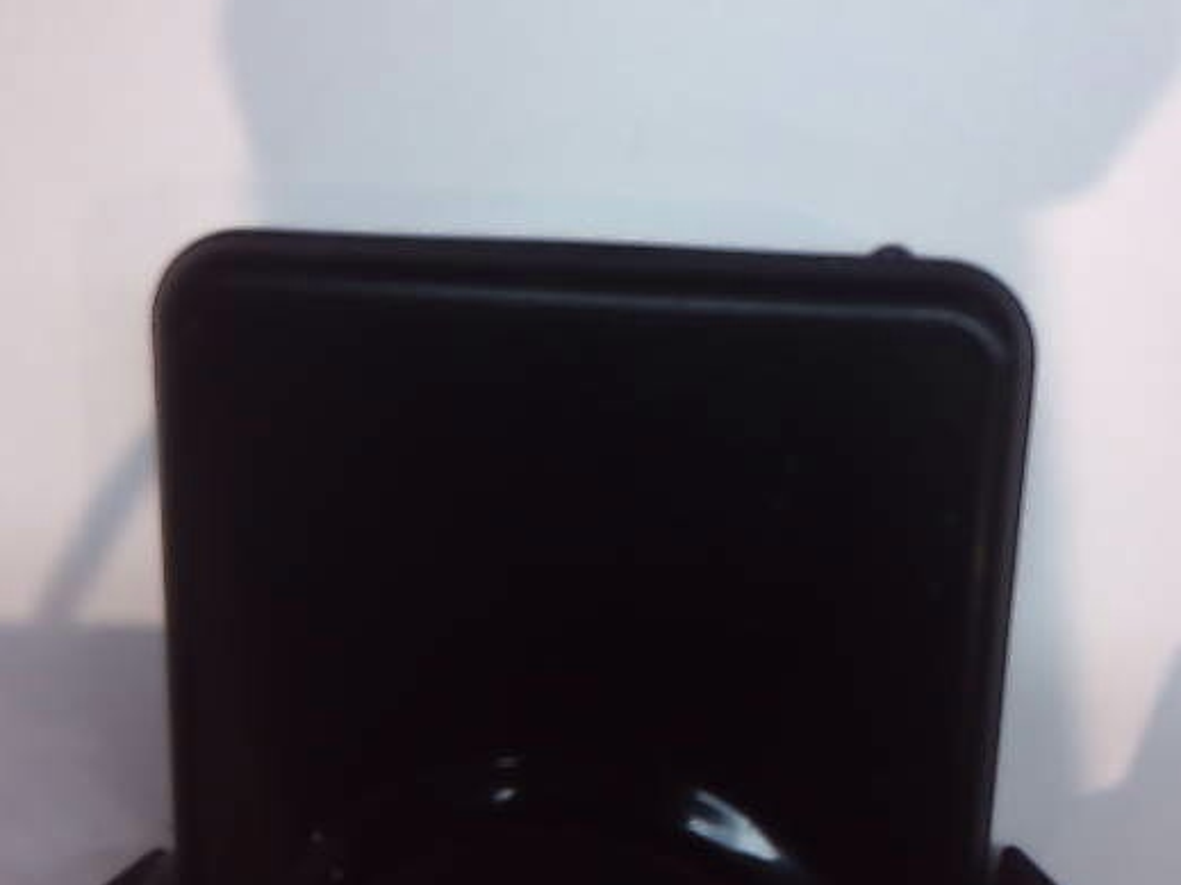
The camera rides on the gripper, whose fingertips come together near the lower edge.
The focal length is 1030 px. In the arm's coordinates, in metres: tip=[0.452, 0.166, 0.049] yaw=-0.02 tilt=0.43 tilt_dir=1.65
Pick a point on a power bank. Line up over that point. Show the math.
Power bank: pixel (595, 610)
Where the gripper would land: (587, 872)
Gap right in the picture ≈ 0.002 m
Gap up in the picture ≈ 0.028 m
Picture right, in the arm's axes = (cos(yaw), sin(yaw)) = (cos(-0.02), sin(-0.02)) = (1.000, -0.020)
Picture up, in the arm's axes = (-sin(yaw), cos(yaw)) = (0.020, 1.000)
Move = gap right * picture right + gap up * picture up = 0.002 * (1.000, -0.020) + 0.028 * (0.020, 1.000) = (0.003, 0.028) m
Goal = tip + move = (0.452, 0.166) + (0.003, 0.028) = (0.455, 0.194) m
Length of the move = sqrt(0.003^2 + 0.028^2) = 0.028 m
Lined up before the move (within 0.02 m)? 0.028 >= 0.02, so no
